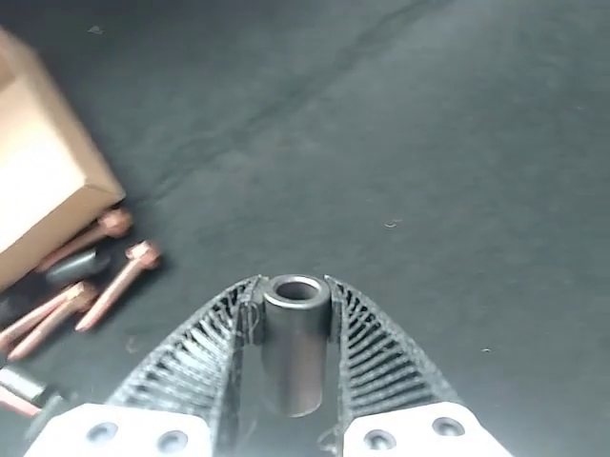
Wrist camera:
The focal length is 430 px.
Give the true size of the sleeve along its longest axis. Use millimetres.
43
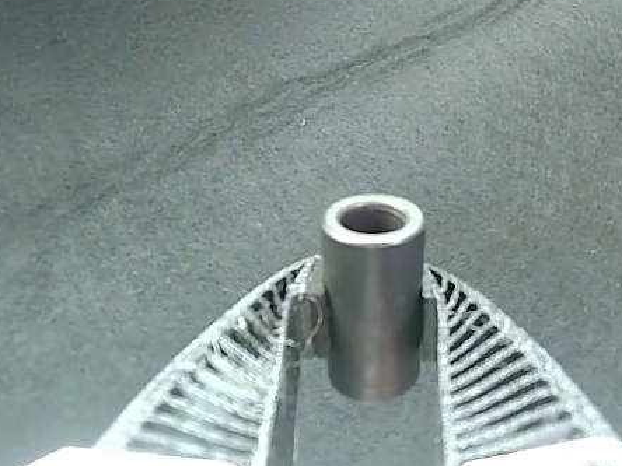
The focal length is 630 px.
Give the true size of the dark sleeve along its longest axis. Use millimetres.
41
